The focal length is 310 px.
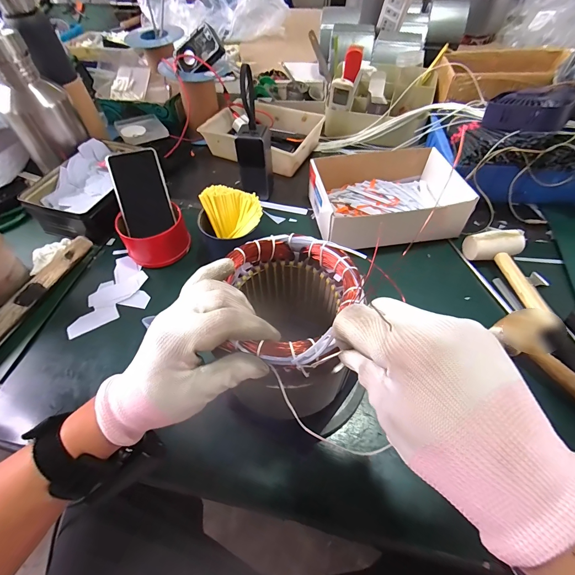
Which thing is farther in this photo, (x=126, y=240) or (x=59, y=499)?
(x=126, y=240)

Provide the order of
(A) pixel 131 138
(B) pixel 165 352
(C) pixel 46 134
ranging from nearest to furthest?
1. (B) pixel 165 352
2. (C) pixel 46 134
3. (A) pixel 131 138

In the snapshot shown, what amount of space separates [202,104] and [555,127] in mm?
689

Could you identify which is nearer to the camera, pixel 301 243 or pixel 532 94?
pixel 301 243

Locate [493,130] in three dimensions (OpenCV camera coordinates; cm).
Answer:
(36.0, -27.4, 53.7)

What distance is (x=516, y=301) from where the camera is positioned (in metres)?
0.451

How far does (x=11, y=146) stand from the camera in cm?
62.7

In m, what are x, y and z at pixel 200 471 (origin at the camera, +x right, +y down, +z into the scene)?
(-0.099, 0.209, 0.349)

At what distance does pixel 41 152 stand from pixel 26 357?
0.435 m

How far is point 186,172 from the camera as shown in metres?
0.681

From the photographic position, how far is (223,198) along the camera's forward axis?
48.8 cm

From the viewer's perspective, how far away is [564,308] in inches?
17.43

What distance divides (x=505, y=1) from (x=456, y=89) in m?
0.770

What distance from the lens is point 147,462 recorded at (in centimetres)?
28.3

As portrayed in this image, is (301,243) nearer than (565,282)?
Yes

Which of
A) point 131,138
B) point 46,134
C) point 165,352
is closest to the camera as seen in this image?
point 165,352

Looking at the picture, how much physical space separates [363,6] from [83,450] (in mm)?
1456

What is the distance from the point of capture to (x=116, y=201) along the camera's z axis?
19.83 inches

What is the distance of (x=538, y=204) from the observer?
593mm

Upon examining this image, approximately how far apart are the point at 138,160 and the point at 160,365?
1.338 ft

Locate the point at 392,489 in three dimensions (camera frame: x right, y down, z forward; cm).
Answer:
(11.1, 21.4, 32.7)

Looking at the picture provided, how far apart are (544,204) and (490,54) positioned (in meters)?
0.383

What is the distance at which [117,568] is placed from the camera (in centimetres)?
39.2
